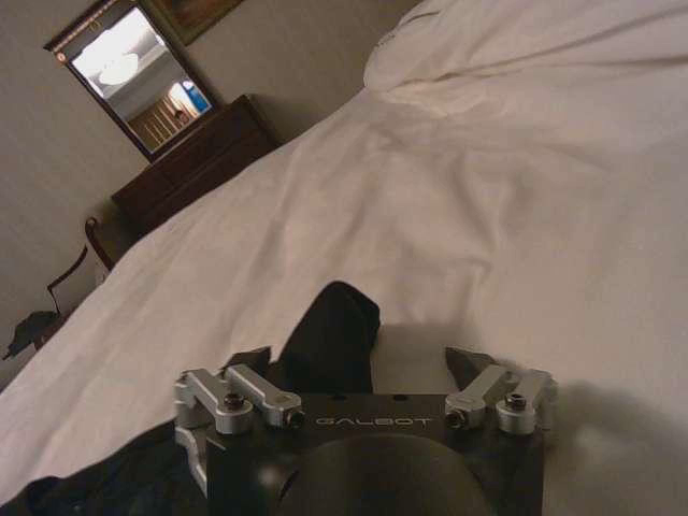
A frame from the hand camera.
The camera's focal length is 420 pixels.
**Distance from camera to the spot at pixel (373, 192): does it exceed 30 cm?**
yep

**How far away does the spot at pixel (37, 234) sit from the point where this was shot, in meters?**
3.260 m

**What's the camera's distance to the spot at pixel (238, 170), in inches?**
110.3 in

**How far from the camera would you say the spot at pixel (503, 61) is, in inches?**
19.0 in

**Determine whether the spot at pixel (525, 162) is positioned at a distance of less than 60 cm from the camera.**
yep

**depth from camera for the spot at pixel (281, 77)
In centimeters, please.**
305.1 cm

